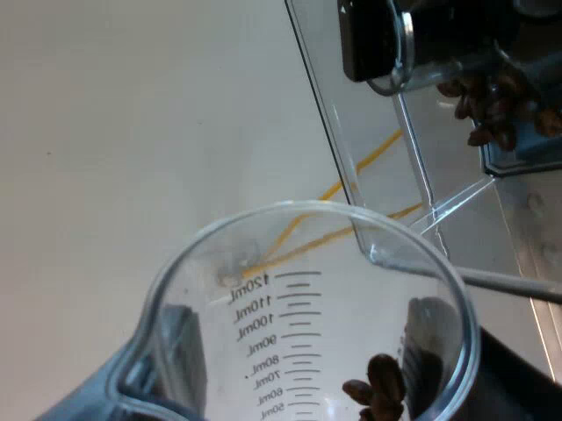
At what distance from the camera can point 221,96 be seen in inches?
31.36

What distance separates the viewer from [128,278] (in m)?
0.73

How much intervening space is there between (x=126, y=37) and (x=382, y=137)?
1.391 ft

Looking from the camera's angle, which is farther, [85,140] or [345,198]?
[345,198]

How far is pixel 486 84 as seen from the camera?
0.16 meters

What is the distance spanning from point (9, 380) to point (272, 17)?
63.5 cm

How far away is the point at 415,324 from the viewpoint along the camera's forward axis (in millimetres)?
111

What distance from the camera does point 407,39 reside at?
0.13 meters

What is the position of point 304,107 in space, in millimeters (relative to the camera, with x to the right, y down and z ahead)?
(26, -186, 851)

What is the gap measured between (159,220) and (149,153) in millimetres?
95

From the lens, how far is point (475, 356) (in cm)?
8.8

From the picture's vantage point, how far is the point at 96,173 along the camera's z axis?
0.72 m

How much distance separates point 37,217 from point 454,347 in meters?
0.70

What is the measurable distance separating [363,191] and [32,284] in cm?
51.1

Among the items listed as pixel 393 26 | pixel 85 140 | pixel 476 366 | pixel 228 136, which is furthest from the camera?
pixel 228 136

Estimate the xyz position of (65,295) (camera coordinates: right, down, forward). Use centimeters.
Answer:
(-29.2, 9.4, 70.4)

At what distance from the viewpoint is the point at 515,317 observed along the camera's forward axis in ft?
2.97

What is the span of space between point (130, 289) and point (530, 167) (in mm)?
644

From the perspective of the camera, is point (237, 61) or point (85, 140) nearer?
point (85, 140)

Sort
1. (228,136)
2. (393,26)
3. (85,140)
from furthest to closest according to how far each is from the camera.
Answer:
(228,136) → (85,140) → (393,26)

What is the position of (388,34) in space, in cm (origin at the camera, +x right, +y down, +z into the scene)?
(2.5, -4.8, 13.5)

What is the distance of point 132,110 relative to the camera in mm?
737

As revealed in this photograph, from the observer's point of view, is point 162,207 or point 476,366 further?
point 162,207
